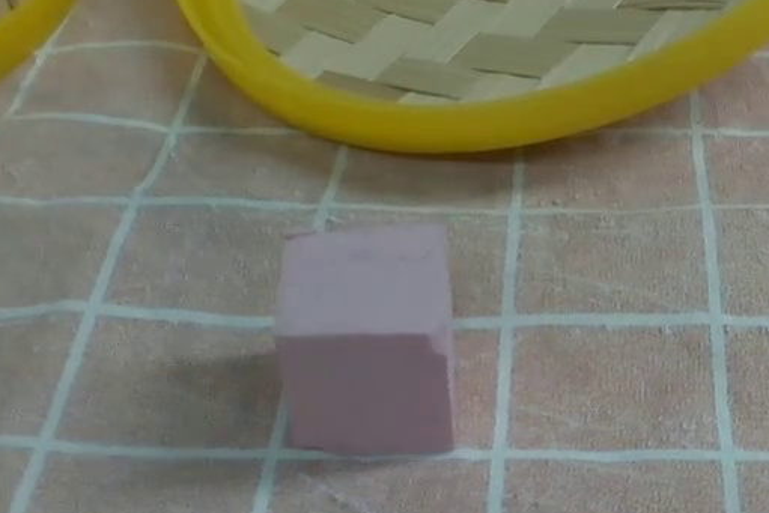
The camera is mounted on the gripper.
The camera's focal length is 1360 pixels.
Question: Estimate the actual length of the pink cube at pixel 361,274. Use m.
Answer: Around 0.049 m.

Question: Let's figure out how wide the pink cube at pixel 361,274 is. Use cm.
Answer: Around 3.5 cm.

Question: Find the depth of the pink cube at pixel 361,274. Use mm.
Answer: Around 286 mm.

